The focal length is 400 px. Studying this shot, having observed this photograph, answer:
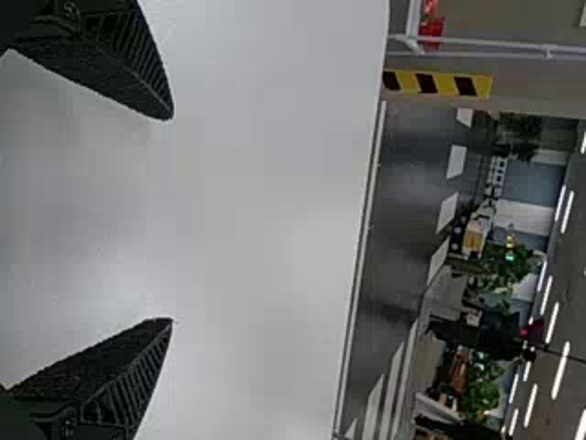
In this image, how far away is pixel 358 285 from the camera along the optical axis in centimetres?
327.9

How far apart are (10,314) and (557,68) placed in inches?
80.73

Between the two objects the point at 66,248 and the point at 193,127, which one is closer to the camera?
the point at 66,248

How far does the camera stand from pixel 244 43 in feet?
0.852

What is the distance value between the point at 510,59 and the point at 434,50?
33.9 cm

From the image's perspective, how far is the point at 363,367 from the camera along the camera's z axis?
3946mm

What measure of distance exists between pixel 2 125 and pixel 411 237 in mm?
4862

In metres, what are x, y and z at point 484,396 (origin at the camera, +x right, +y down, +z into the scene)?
(4.747, 4.394, 9.394)

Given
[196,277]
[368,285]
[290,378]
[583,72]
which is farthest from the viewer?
[368,285]

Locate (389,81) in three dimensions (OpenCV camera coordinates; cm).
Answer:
(50.4, -72.3, 202.8)

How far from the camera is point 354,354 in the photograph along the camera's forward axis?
3.571 meters

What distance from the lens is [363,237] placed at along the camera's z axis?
3153 mm

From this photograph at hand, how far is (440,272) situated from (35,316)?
26.060ft

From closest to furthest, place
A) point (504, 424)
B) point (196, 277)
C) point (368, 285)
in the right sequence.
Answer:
point (196, 277) < point (368, 285) < point (504, 424)

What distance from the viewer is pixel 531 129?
11.358 metres

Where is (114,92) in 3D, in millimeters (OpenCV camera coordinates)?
(-75, -54, 175)

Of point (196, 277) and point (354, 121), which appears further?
point (354, 121)

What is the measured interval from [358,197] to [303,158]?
161 mm

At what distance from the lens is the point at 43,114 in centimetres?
16.8

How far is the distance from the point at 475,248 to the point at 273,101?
8857 mm

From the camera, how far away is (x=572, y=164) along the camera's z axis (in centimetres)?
1055.8

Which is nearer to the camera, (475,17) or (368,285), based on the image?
(475,17)

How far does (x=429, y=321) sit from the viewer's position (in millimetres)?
6799
